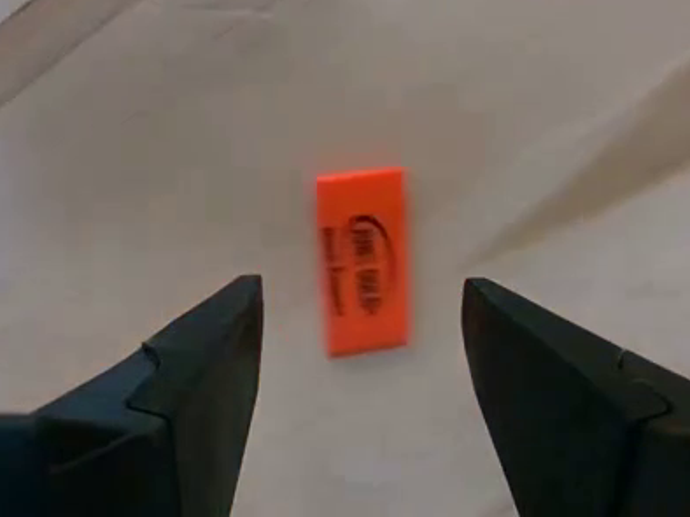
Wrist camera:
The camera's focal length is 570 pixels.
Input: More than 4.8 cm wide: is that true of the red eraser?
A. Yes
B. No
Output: B. No
